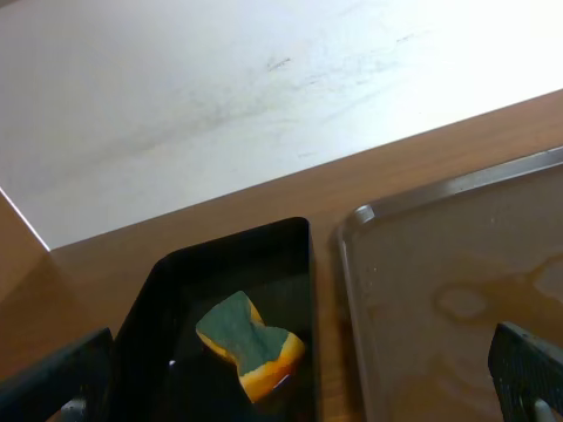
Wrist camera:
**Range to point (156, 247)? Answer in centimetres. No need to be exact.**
58 cm.

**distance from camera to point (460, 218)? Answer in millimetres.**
378 mm.

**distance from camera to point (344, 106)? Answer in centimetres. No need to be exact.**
58 cm.

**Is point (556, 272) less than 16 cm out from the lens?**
No.

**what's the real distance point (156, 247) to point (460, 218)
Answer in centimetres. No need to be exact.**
42 cm.

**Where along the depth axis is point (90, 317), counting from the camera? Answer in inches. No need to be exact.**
19 in.

